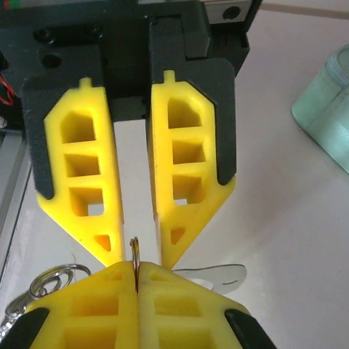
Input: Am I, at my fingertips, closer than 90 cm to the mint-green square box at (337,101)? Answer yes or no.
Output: Yes.
